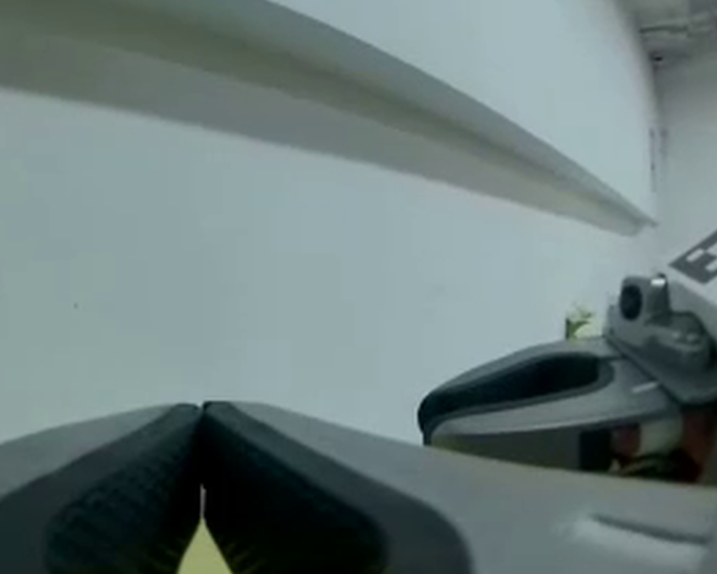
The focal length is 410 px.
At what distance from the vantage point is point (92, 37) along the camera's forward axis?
0.41 m

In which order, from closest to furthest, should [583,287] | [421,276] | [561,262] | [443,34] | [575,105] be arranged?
[443,34] → [421,276] → [575,105] → [561,262] → [583,287]

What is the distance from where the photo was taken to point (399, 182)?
93.6cm

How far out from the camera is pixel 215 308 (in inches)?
25.11

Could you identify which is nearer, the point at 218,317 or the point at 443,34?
the point at 218,317

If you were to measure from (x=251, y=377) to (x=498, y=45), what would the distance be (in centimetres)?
92.2

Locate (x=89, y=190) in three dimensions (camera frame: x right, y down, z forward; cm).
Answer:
(-34.8, -12.1, 45.4)

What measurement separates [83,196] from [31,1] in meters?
0.28

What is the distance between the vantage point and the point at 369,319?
92.3 cm

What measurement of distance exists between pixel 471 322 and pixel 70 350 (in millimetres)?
1070

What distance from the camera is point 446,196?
108.7 centimetres

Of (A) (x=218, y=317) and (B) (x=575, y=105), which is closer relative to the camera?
(A) (x=218, y=317)

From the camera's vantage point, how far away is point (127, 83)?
1.517 ft

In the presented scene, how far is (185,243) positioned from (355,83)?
46.8 centimetres

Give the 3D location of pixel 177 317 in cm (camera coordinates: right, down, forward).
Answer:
(-26.7, 5.3, 58.9)

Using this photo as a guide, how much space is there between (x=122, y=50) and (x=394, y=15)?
453 millimetres

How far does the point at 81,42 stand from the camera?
40.0cm

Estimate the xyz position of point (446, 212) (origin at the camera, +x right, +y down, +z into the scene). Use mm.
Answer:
(228, -184, 1095)

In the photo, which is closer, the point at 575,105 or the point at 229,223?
the point at 229,223

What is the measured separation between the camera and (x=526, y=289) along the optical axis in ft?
5.17

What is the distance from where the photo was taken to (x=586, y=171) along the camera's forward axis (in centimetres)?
155.1

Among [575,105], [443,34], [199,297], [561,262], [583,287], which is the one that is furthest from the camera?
[583,287]

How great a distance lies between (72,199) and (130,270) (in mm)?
132
